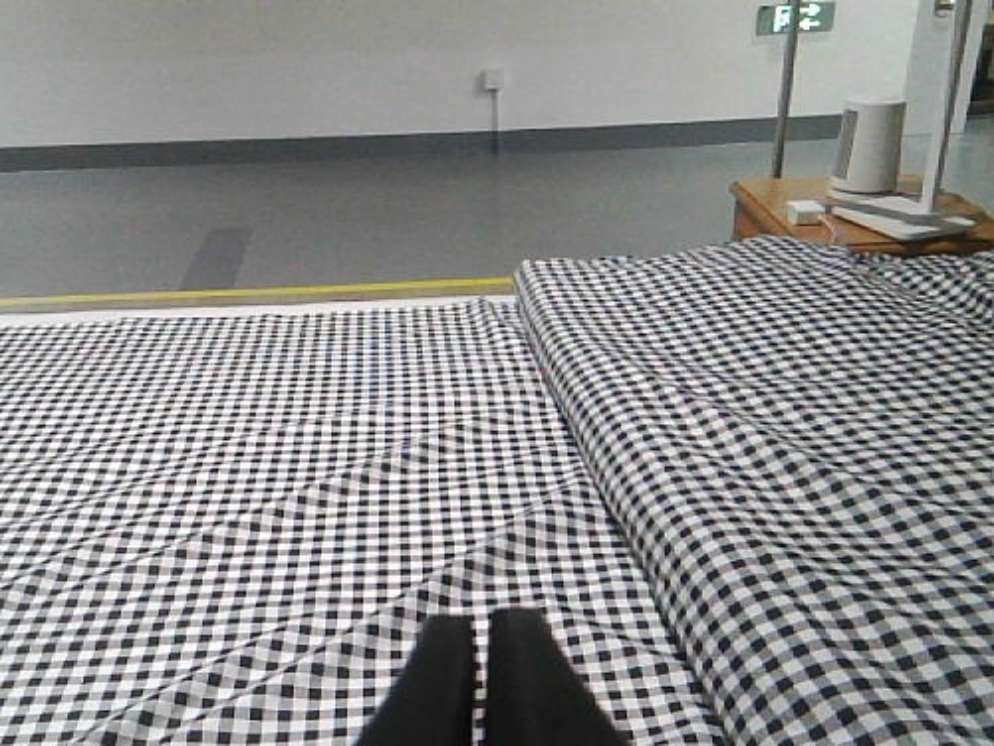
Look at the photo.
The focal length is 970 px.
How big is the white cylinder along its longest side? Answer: 0.18 metres
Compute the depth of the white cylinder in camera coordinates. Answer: 1.91 metres
